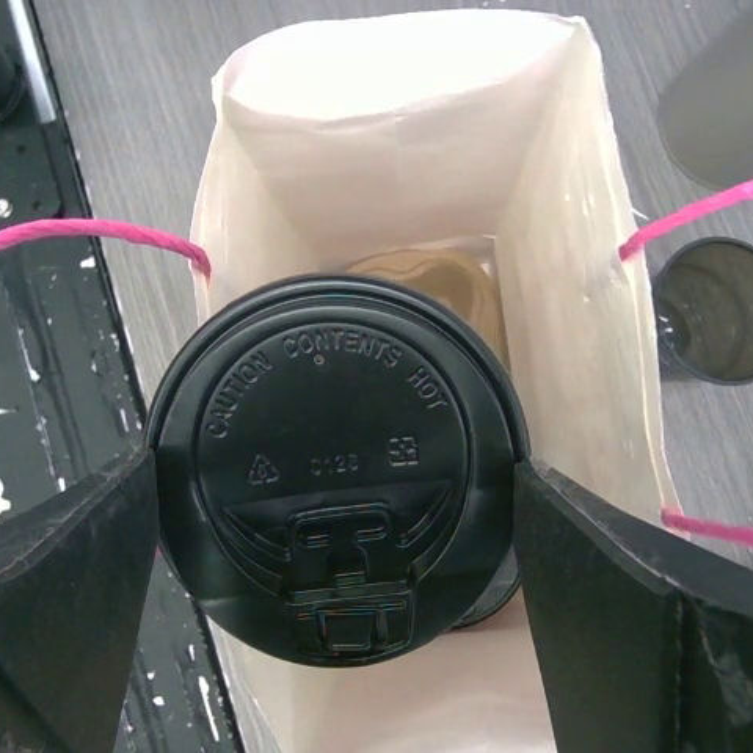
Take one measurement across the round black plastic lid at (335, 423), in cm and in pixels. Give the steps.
Physical size: about 8.2 cm
Edges: (315, 277), (368, 663)
Apparent size = sqrt((368 - 315)^2 + (663 - 277)^2) = 390 px
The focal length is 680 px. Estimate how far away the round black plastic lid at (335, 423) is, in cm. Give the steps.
Distance = focal length * physical size / apparent size = 680 * 8.2 / 390 = 14.3 cm
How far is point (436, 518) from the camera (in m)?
0.14
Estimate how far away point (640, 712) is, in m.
0.08
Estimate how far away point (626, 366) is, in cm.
19.0
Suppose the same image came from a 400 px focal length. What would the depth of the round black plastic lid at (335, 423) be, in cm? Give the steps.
Distance = focal length * physical size / apparent size = 400 * 8.2 / 390 = 8.4 cm
